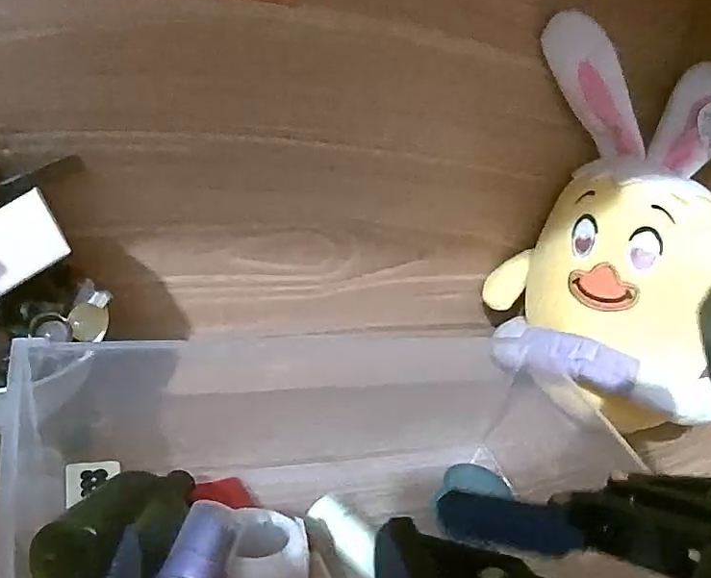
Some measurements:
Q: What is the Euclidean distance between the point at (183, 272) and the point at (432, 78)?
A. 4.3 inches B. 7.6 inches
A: B
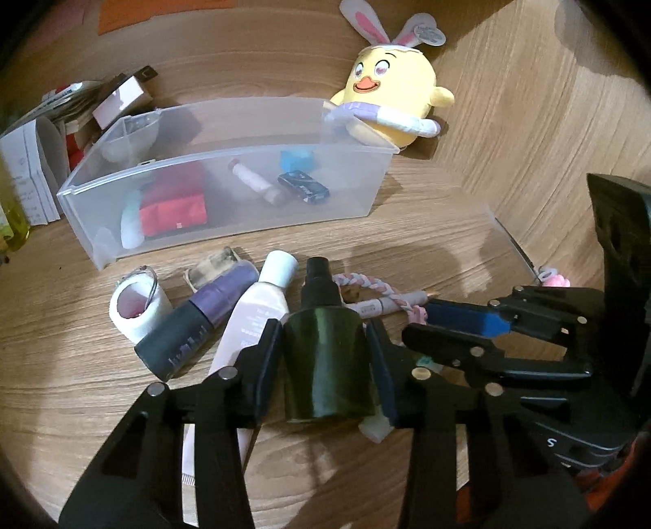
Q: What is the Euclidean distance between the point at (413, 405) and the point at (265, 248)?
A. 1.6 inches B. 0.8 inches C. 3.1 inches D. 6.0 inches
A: D
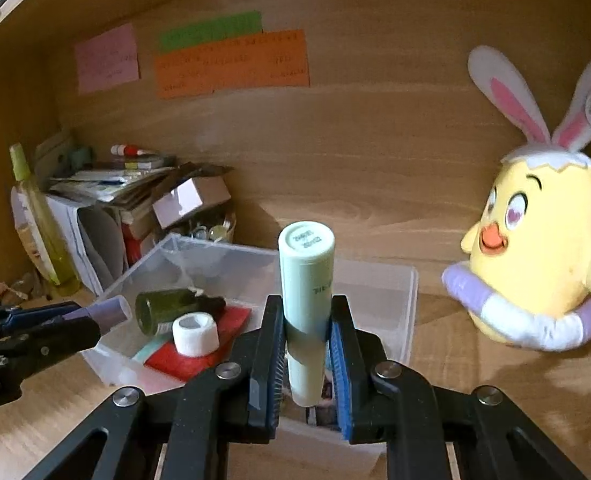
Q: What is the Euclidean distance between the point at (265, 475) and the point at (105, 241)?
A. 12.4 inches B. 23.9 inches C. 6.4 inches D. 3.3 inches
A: A
